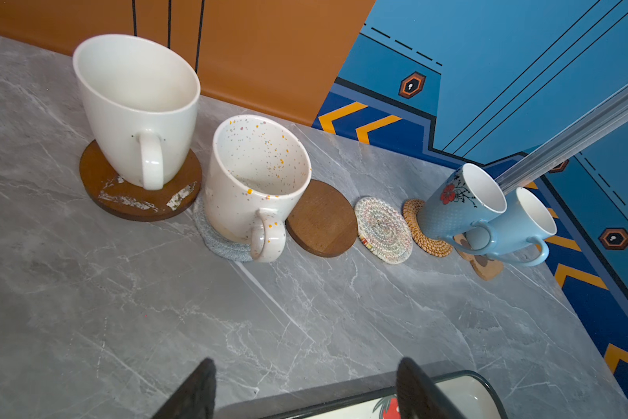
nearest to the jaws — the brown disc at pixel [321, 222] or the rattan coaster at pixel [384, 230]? the brown disc
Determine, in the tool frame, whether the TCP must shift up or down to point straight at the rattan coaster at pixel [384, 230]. down
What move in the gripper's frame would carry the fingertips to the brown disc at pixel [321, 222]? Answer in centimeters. 2.1 cm to the right / 6.6 cm down / 24.9 cm forward
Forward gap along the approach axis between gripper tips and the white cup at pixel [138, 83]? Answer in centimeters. 20.3 cm
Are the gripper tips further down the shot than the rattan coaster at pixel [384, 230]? yes
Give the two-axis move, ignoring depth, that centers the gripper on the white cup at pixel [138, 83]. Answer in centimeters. 14.8 cm to the left / 8.7 cm up
